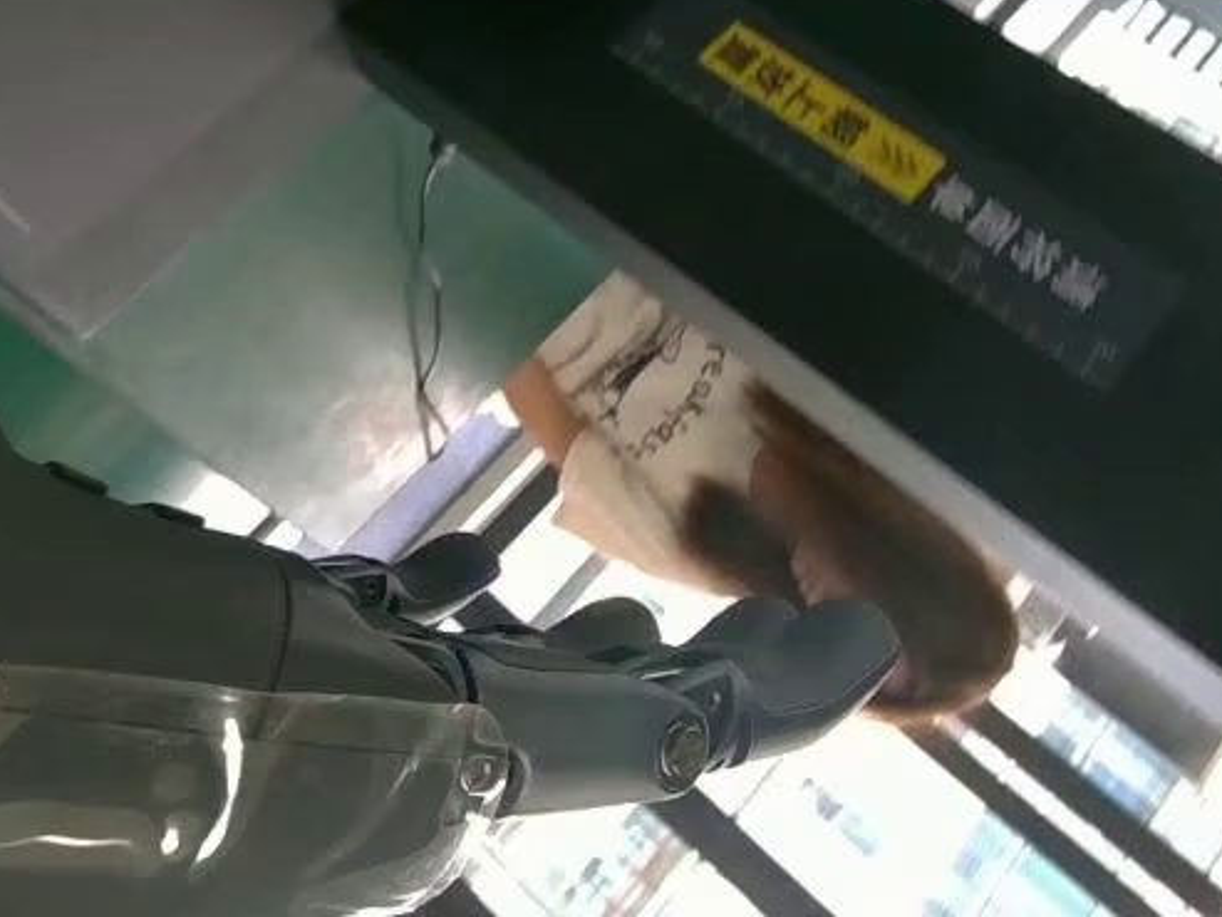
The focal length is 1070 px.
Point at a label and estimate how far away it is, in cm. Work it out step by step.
Pixel: (1027, 258)
Edge pixels: (653, 11), (1146, 339)
Apparent size = sqrt((1146 - 653)^2 + (339 - 11)^2) = 592 px
Actual size: about 18.1 cm
Depth = focal length * actual size / apparent size = 1070 * 18.1 / 592 = 32.7 cm
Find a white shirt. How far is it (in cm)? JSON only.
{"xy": [655, 382], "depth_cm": 115.7}
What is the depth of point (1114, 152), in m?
0.315
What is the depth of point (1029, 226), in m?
0.308
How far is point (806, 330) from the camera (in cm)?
30.3
